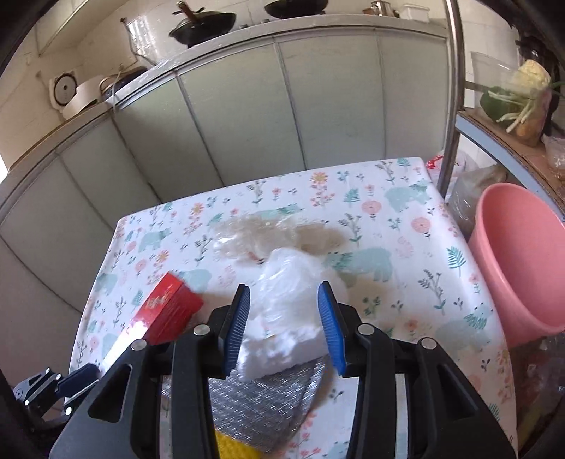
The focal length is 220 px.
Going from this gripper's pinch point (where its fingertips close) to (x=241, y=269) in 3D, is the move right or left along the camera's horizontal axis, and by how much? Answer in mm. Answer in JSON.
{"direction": "left", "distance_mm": 43}

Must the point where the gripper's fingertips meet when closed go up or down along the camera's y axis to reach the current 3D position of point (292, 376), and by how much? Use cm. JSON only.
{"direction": "down", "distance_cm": 6.4}

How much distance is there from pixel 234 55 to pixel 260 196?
685 millimetres

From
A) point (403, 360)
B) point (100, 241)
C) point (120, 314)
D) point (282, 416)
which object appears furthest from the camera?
point (100, 241)

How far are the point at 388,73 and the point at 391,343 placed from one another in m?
0.96

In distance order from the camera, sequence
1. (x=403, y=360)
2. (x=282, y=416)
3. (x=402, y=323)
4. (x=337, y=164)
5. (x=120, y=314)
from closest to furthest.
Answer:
(x=403, y=360), (x=282, y=416), (x=402, y=323), (x=120, y=314), (x=337, y=164)

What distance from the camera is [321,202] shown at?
251 mm

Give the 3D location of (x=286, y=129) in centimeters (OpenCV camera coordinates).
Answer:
(1.3, -42.6, 82.6)

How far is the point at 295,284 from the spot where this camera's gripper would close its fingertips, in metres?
0.01

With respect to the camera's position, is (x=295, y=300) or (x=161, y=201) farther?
(x=161, y=201)

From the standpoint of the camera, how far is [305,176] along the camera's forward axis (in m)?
0.28

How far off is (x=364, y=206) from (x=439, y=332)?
15.6cm

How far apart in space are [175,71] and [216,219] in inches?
29.62

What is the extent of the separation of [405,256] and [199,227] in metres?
0.24

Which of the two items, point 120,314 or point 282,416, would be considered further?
point 120,314

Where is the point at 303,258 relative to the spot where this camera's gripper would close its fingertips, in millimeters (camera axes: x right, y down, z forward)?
(12, -20, 13)

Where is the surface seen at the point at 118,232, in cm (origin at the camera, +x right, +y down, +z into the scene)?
(-30.2, -0.2, 31.6)

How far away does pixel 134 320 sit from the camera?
0.484ft

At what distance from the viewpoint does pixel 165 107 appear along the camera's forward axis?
2.260ft

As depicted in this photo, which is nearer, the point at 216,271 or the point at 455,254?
the point at 455,254

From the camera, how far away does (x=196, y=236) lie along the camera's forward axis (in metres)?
0.26

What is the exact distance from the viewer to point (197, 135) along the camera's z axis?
31.76 inches

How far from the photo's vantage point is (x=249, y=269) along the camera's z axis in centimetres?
21.2

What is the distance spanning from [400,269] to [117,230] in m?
0.44

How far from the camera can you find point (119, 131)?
708mm

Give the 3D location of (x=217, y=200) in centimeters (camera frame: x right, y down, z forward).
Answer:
(-9.2, -4.7, 29.4)

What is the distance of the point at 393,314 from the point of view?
0.493 ft
